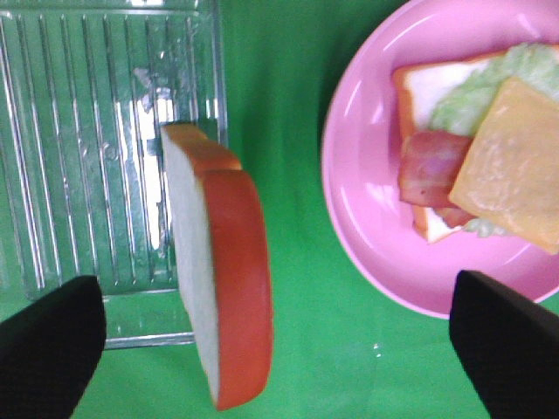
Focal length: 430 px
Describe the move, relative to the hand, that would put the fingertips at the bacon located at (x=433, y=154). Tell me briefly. 92 mm right, 3 mm up and 138 mm forward in the gripper frame.
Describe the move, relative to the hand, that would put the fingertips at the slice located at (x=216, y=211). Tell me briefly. 20 mm left, 16 mm up and 27 mm forward in the gripper frame.
